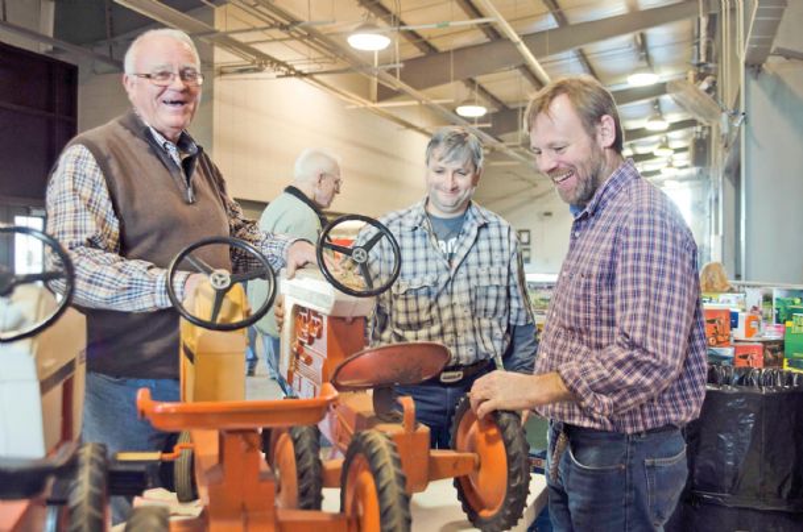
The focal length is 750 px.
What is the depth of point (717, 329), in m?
3.502
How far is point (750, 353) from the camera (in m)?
3.385
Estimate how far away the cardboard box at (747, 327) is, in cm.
360.9
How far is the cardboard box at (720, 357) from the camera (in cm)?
333.8
